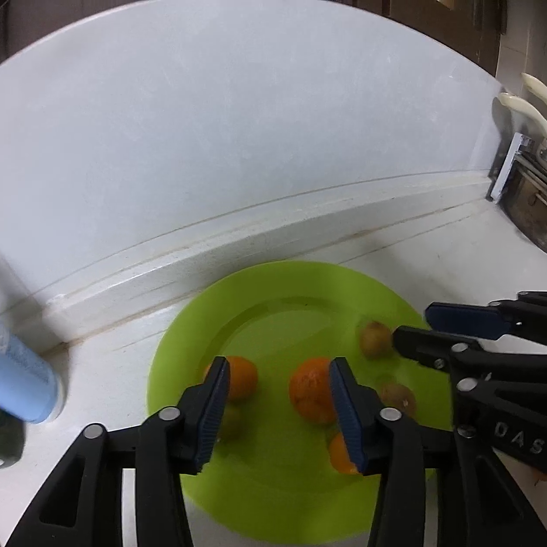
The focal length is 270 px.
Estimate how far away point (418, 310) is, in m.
0.23
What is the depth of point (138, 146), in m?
0.14
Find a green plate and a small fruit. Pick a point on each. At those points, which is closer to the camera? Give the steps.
Green plate: at (271, 484), depth ≈ 13.5 cm
Small fruit: at (375, 337), depth ≈ 18.3 cm
Comparison: 13.5 < 18.3
Closer to the camera: green plate
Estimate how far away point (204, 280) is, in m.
0.24
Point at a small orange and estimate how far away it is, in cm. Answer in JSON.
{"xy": [310, 382], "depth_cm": 14.9}
